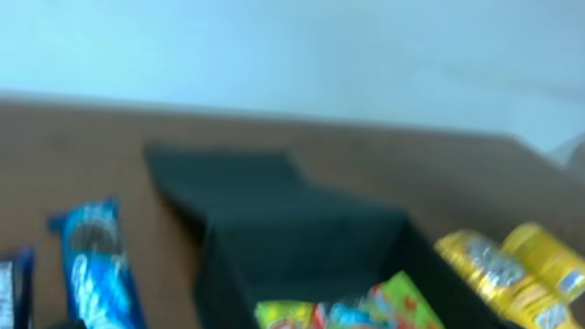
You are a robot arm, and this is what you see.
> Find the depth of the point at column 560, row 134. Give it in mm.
approximately 1170 mm
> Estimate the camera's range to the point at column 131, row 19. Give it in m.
approximately 0.556 m
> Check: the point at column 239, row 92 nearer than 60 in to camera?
yes
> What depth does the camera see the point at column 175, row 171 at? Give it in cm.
approximately 49.3 cm
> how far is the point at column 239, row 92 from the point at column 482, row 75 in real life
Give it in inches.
approximately 21.0 in
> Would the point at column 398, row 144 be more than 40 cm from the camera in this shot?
yes
